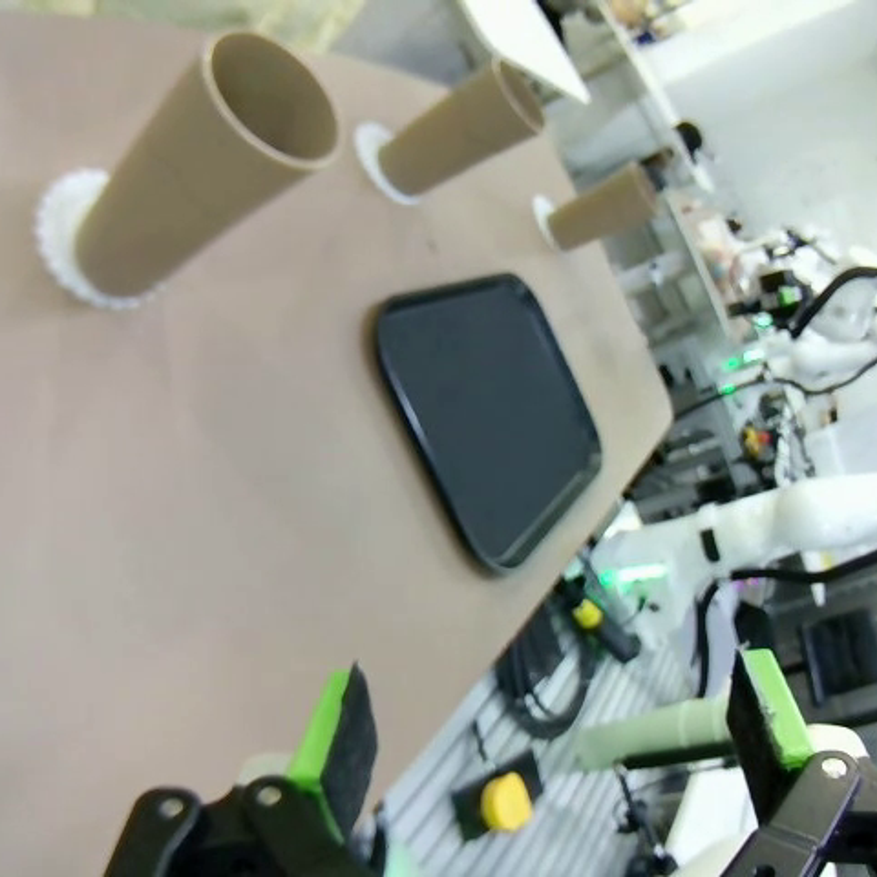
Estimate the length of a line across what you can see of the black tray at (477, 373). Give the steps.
Physical size ≈ 26.2 cm
Opposite edges: (437, 290), (549, 528)
Size in the image = √((549 - 437)² + (528 - 290)²) = 263 px
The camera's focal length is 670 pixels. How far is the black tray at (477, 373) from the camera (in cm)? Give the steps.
Distance = focal length × physical size / size in the image = 670 × 26.2 / 263 = 66.7 cm
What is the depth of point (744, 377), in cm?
252.1
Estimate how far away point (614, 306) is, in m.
1.094
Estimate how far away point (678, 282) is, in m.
2.409
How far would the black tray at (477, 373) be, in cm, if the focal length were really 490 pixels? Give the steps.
Distance = focal length × physical size / size in the image = 490 × 26.2 / 263 = 48.8 cm
